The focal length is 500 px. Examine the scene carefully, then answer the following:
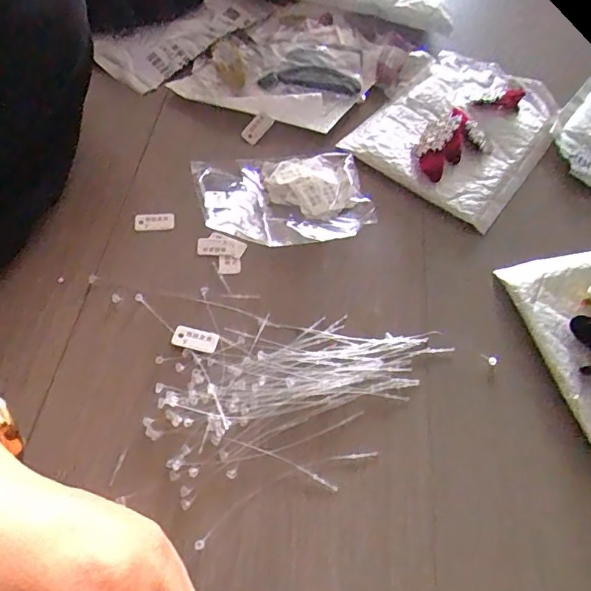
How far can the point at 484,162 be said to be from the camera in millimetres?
373

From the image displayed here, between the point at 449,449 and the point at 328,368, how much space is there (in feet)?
0.25

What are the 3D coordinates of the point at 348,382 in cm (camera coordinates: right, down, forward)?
(2.9, 4.8, 27.4)

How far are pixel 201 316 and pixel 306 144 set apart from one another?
163 millimetres

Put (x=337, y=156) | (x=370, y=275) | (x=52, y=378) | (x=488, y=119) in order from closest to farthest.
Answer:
(x=52, y=378) → (x=370, y=275) → (x=337, y=156) → (x=488, y=119)

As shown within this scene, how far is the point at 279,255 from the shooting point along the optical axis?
30.9cm

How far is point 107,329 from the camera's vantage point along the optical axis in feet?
0.93

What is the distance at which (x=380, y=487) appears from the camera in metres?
0.25

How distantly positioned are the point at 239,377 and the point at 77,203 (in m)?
0.17

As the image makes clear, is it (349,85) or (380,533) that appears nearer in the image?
(380,533)

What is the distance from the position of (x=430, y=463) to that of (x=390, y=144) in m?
0.23

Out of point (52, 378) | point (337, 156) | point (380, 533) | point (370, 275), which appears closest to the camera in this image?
point (380, 533)

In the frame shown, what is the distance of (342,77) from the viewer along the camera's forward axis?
1.321 feet

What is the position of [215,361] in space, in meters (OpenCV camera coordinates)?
(-0.045, 0.037, 0.277)

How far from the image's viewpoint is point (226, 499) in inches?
9.52

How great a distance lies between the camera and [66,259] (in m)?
0.31

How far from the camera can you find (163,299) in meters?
0.29

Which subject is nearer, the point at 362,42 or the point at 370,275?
the point at 370,275

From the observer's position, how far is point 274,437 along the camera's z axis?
0.26m

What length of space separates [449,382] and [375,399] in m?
0.05

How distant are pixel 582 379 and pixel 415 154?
0.19 m

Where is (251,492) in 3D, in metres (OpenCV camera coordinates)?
(-0.021, 0.097, 0.244)

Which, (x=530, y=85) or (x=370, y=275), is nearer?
(x=370, y=275)
